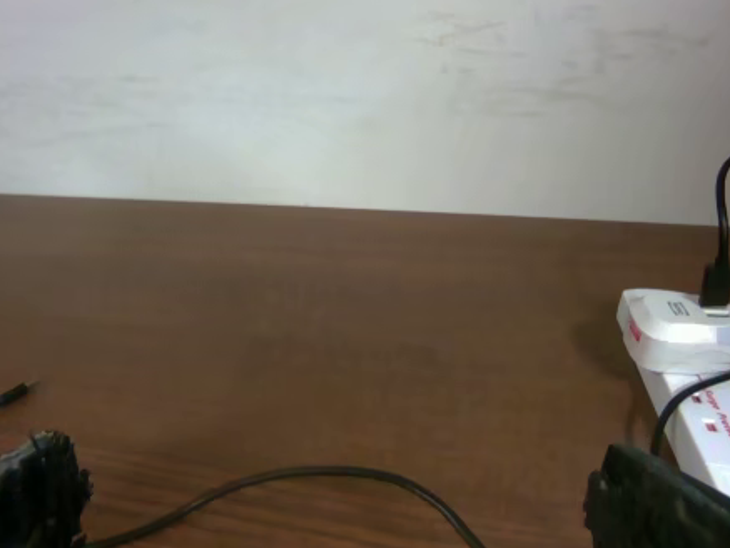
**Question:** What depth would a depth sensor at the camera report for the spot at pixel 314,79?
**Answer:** The spot at pixel 314,79 sits about 56.2 cm away.

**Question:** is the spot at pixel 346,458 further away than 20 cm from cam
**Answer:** Yes.

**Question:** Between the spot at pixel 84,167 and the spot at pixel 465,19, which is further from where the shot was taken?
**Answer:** The spot at pixel 84,167 is the more distant one.

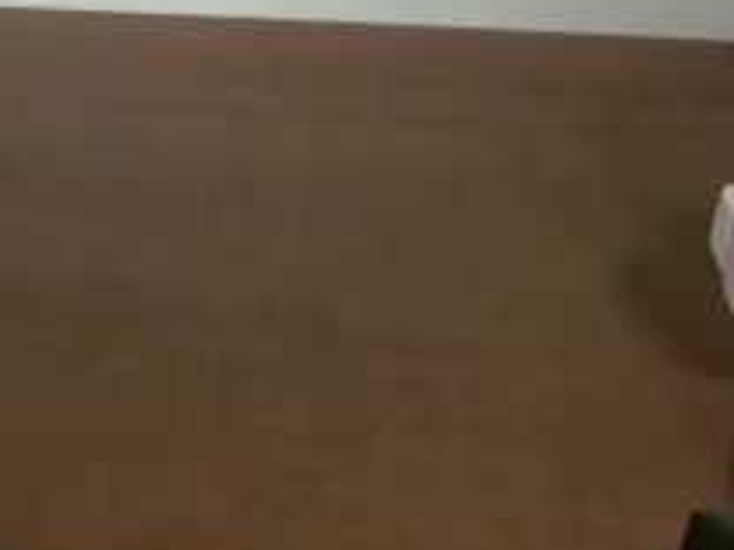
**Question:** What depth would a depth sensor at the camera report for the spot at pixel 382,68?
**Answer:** The spot at pixel 382,68 sits about 57.1 cm away.

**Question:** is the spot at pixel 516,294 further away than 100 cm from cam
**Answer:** No.

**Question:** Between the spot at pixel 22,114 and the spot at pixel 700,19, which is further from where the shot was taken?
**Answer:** The spot at pixel 700,19 is the more distant one.

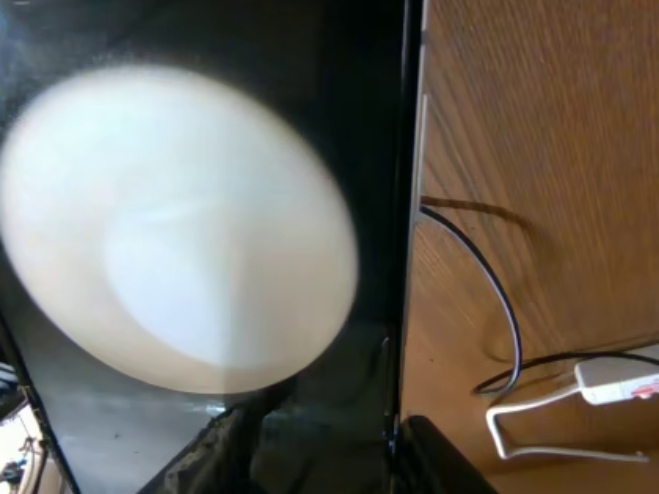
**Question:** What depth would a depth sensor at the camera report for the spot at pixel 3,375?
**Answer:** The spot at pixel 3,375 sits about 37.5 cm away.

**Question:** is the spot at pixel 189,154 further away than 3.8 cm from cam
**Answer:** Yes.

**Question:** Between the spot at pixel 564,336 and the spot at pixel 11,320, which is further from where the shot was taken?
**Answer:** The spot at pixel 564,336 is the more distant one.

